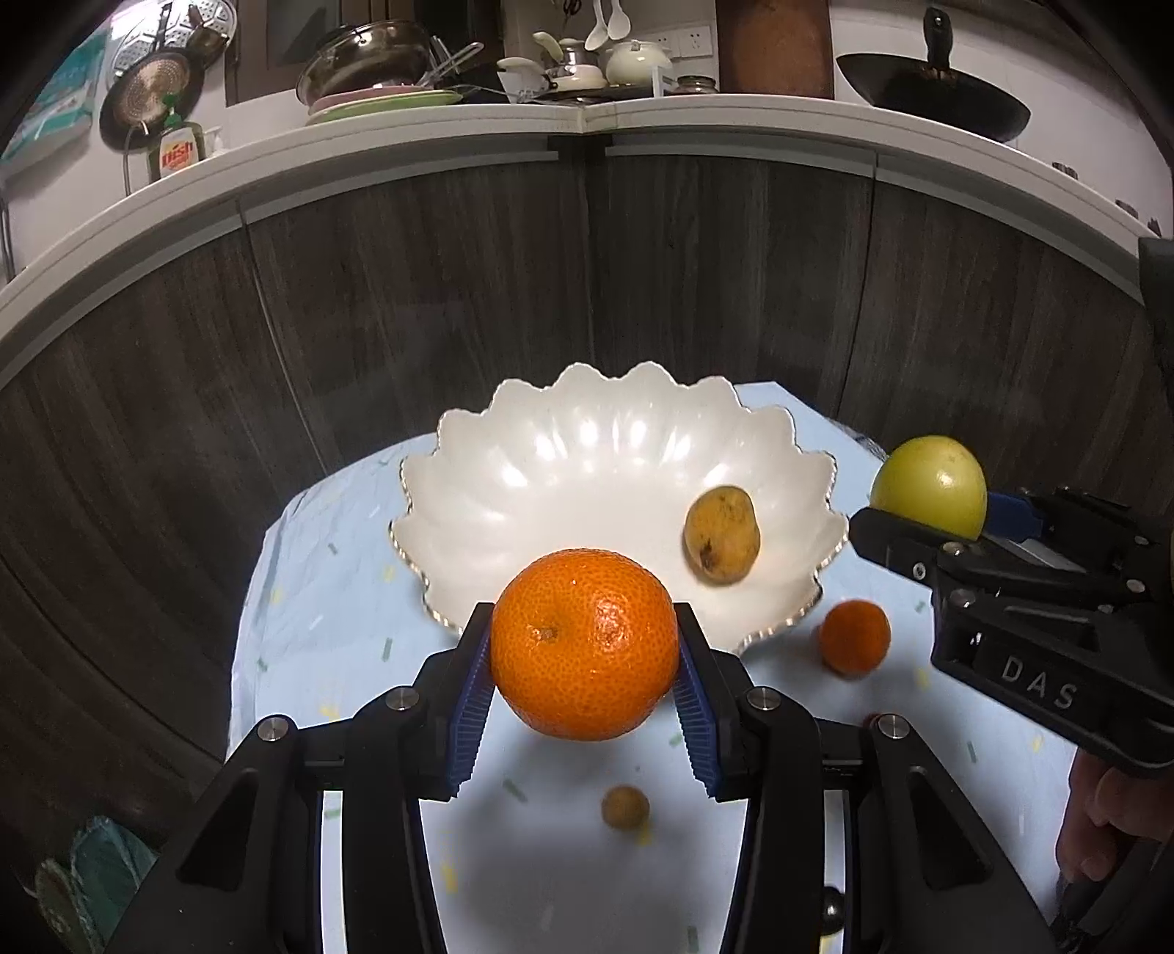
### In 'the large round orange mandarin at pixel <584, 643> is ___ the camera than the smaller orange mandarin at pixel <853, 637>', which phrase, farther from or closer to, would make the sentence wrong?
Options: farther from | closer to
farther from

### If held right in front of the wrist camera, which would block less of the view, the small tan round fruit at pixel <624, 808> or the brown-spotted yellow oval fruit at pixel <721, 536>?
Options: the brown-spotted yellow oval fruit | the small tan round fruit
the small tan round fruit

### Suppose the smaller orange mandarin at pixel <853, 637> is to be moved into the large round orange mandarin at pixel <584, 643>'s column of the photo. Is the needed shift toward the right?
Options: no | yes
no

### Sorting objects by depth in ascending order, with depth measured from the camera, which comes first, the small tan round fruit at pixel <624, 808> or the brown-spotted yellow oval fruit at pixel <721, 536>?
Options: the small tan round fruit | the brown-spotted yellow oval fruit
the small tan round fruit

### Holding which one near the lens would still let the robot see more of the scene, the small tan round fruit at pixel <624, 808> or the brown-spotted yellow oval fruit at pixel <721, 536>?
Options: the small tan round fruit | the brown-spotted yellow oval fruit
the small tan round fruit

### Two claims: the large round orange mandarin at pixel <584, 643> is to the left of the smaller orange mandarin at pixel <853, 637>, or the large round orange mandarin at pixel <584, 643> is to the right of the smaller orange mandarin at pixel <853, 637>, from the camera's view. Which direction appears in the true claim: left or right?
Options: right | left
left

